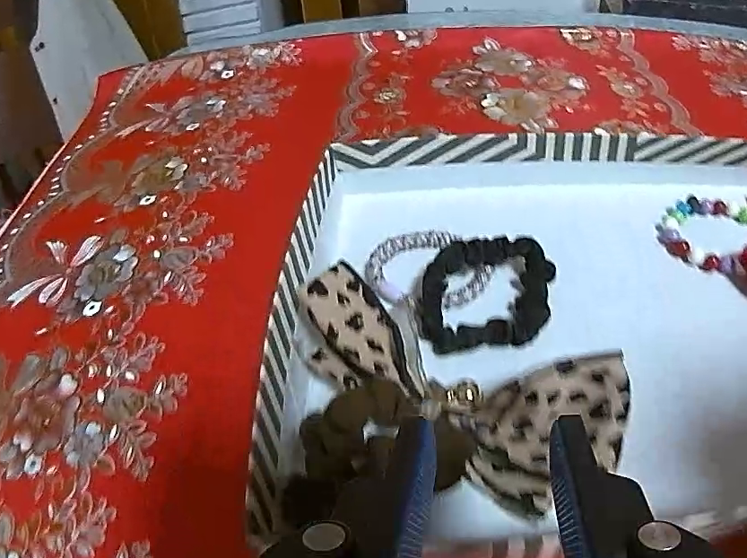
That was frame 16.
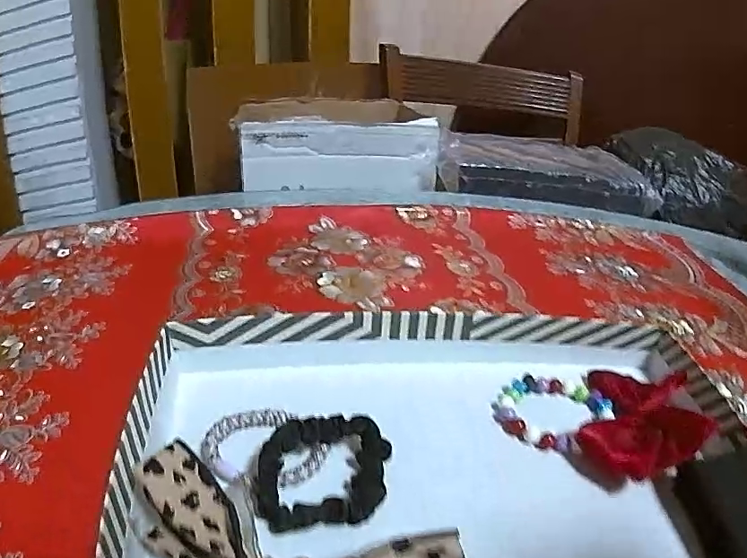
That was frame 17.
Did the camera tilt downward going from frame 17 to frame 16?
Yes.

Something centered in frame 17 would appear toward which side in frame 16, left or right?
Right.

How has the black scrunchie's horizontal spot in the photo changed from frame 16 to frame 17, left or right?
Left.

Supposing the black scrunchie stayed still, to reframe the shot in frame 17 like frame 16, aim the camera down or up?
Down.

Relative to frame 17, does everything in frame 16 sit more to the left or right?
Right.

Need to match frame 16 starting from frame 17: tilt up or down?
Down.

